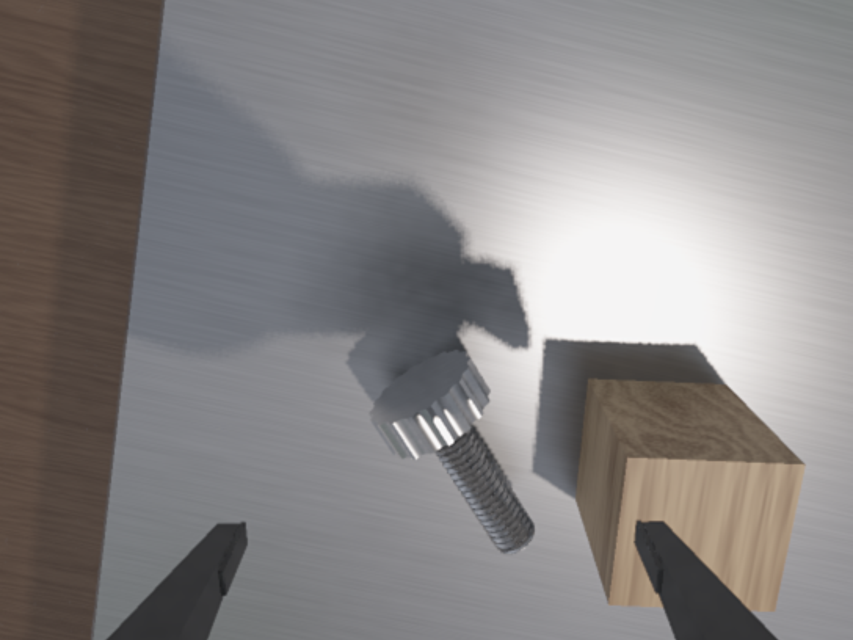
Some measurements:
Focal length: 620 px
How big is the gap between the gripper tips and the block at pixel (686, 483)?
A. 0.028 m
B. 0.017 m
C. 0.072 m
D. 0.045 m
C.

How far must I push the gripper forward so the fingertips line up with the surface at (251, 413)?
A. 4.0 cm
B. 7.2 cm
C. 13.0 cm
B.

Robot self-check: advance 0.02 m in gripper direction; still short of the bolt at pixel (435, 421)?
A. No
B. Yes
B.

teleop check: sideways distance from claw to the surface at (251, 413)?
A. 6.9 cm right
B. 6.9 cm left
B.

